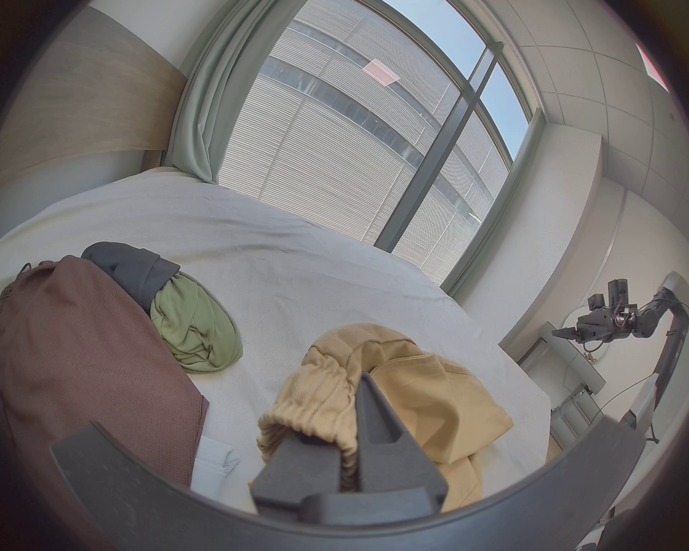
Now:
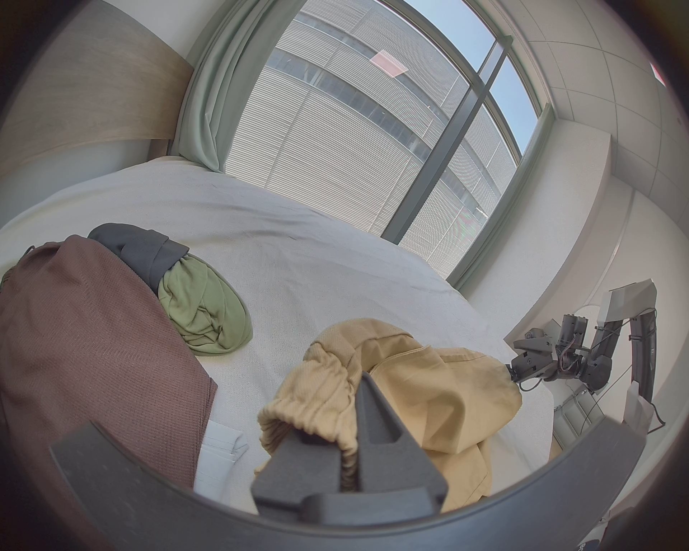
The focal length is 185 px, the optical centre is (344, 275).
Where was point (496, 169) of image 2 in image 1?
[488, 174]
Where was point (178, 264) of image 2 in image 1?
[169, 283]
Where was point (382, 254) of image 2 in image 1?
[375, 264]
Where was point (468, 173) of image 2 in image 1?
[460, 179]
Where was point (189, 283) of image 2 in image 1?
[180, 303]
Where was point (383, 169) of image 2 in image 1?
[376, 177]
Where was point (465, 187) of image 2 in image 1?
[457, 193]
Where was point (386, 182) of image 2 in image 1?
[379, 190]
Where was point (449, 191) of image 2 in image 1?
[442, 197]
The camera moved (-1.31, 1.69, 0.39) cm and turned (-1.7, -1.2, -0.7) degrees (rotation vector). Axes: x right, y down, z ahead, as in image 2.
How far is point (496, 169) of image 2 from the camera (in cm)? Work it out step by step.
In image 1: (488, 174)
Lens distortion: too large to triangulate
Estimated depth: about 136.0 cm
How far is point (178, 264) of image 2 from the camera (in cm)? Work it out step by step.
In image 1: (169, 283)
Lens distortion: too large to triangulate
Estimated depth: about 18.6 cm
